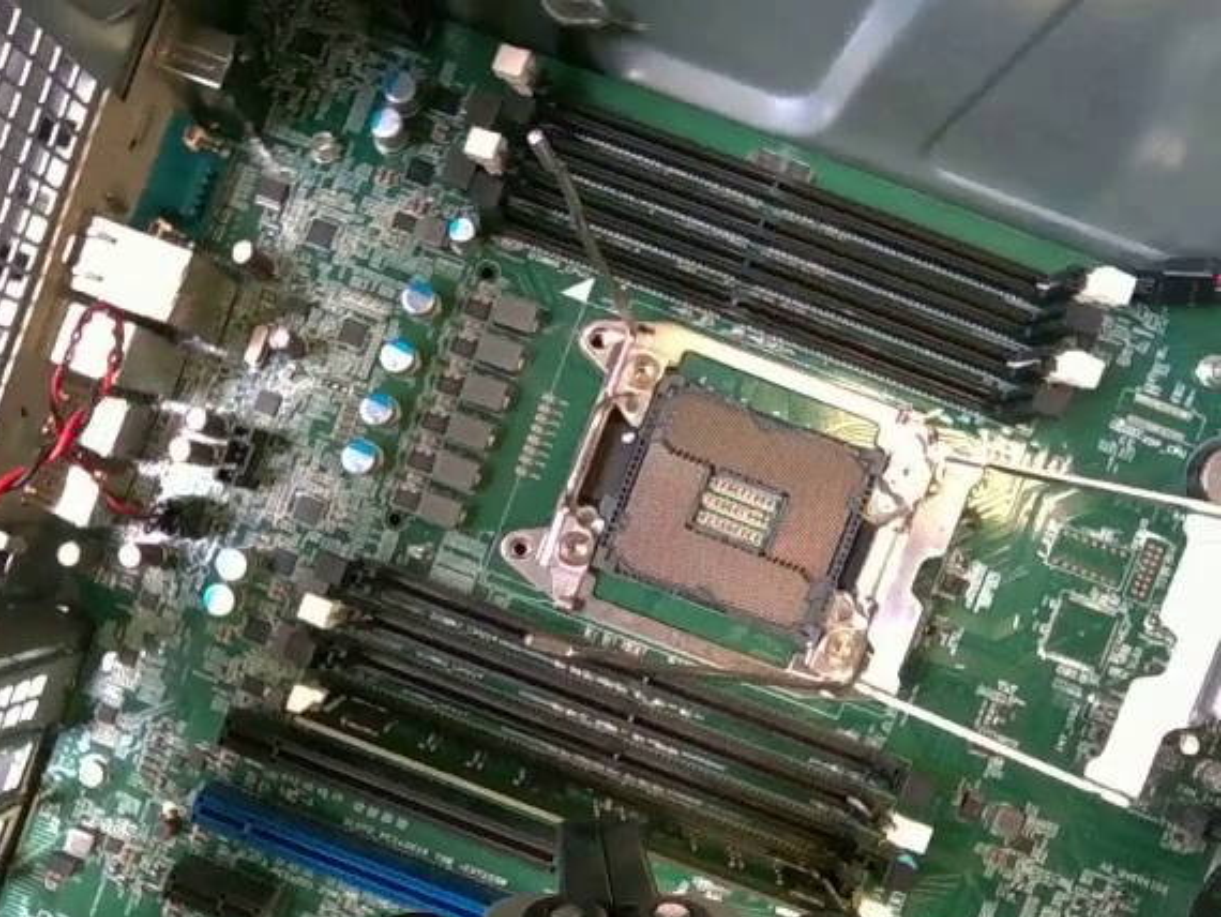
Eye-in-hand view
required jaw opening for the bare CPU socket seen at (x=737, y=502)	5.8 centimeters
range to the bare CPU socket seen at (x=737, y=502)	21.3 centimeters
